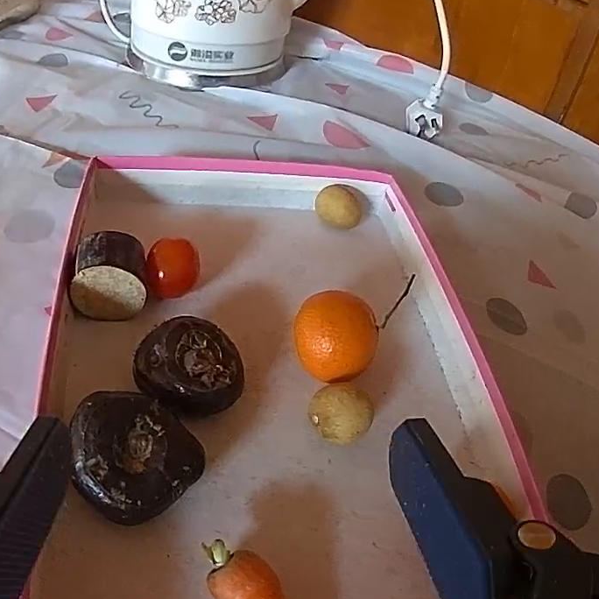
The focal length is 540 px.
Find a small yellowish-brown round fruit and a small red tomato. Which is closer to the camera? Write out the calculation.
Small yellowish-brown round fruit: at (341, 412), depth ≈ 20.1 cm
Small red tomato: at (173, 268), depth ≈ 24.8 cm
Comparison: 20.1 < 24.8
Closer: small yellowish-brown round fruit
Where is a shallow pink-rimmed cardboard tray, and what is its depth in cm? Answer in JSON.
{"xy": [468, 346], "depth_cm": 23.0}
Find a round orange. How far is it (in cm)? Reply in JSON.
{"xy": [335, 335], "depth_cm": 21.5}
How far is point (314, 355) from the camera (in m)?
0.22
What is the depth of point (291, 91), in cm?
45.1
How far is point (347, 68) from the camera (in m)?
0.51
